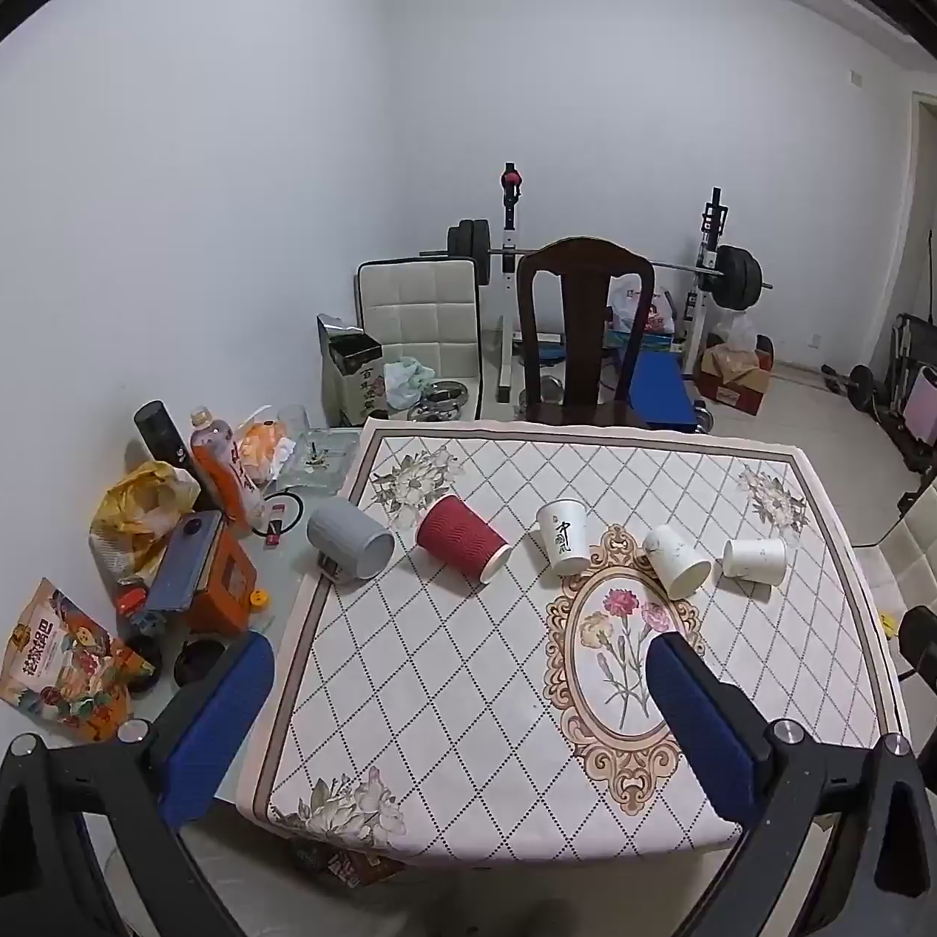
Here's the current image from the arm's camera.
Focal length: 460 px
If someone at the camera is told to take the leftmost of the two, which do they pick, the red ribbed paper cup at column 458, row 547 or the white speckled cup at column 676, row 560?
1) the red ribbed paper cup
2) the white speckled cup
1) the red ribbed paper cup

If the photo were cut vertically halfway between the grey mug and the white speckled cup at column 676, row 560, would the white speckled cup at column 676, row 560 be on the left or right piece?
1) left
2) right
2) right

